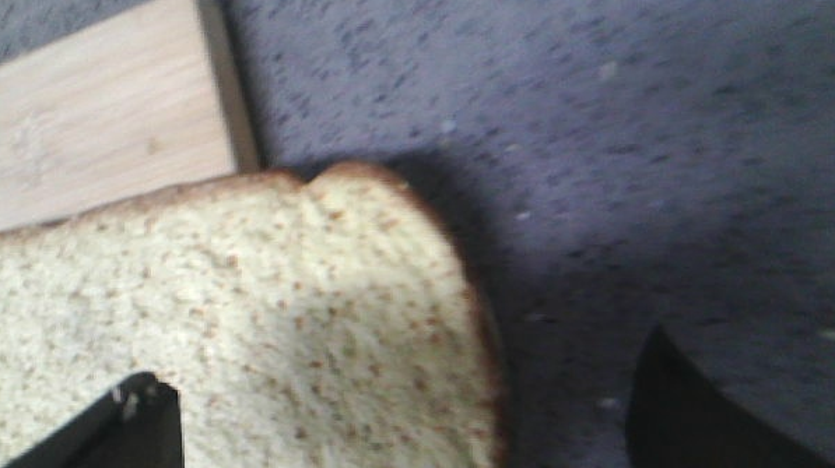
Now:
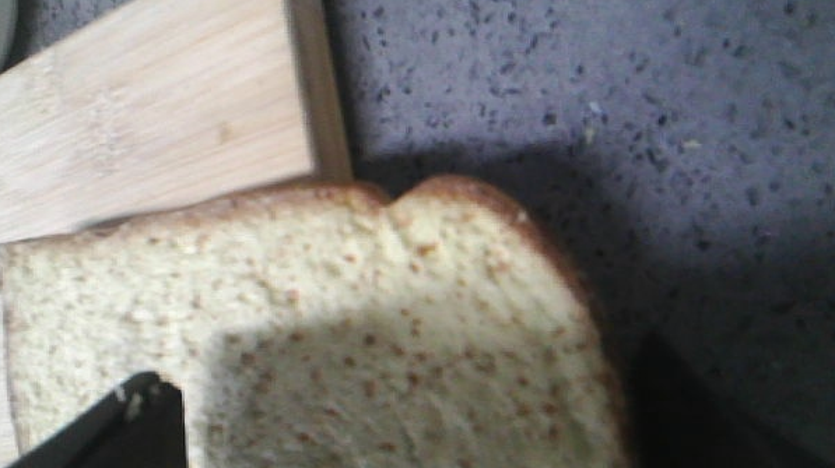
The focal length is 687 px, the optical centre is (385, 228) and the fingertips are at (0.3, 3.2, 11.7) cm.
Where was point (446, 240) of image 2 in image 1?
[351, 207]
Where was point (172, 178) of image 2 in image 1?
[102, 184]
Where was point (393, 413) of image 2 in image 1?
[318, 338]
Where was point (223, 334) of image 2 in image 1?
[171, 296]
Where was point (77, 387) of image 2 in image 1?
[23, 362]
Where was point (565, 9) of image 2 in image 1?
[420, 58]
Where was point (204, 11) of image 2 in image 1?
[131, 50]
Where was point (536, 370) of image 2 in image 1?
[419, 294]
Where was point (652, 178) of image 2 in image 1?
[487, 172]
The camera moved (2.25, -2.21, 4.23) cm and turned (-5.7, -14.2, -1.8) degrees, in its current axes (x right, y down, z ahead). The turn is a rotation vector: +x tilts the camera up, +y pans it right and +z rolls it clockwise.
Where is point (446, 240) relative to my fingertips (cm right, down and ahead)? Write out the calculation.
Match in image 1: (351, 207)
Lens distortion: small
Corrected for the turn = (351, 207) rotated by (5.7, 14.2, 1.8) degrees = (525, 138)
Disparity in y = 138 - 240 = -102 px
Pixels from centre = 138 - 228 = -90 px
Depth = (focal length * move down - pixels from centre * move ahead) / disparity = (687 * (-2.21) - (-90) * 4.23) / (-102) = (-1518.27 - (-380.7)) / (-102) = -1137.57 / (-102) = 11.2 cm
Right of the camera = (x - centre x) * depth / focal length = (446 - 385) * 11.2 / 687 = 1.0 cm
Down from the camera = (y - centre y) * depth / focal length = (240 - 228) * 11.2 / 687 = 0.2 cm
Offset = (right, down, depth) - fingertips = (1.0, 0.2, 11.2) - (0.3, 3.2, 11.7) = (0.7, -3.0, -0.5) cm
Between the fingers? no
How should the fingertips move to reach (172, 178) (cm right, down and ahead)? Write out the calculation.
Match in image 1: (102, 184)
Lens distortion: small
Corrected for the turn = (102, 184) rotated by (5.7, 14.2, 1.8) degrees = (287, 114)
Disparity in x = 287 - 172 = 115 px
Pixels from centre = 287 - 385 = -98 px
Depth = (focal length * move right - pixels from centre * move ahead) / disparity = (687 * 2.25 - (-98) * 4.23) / 115 = (1545.75 - (-414.54)) / 115 = 1960.29 / 115 = 17.0 cm
Right of the camera = (x - centre x) * depth / focal length = (172 - 385) * 17.0 / 687 = -5.3 cm
Down from the camera = (y - centre y) * depth / focal length = (178 - 228) * 17.0 / 687 = -1.2 cm
Offset = (right, down, depth) - fingertips = (-5.3, -1.2, 17.0) - (0.3, 3.2, 11.7) = (-5.6, -4.4, 5.3) cm
Between the fingers? no
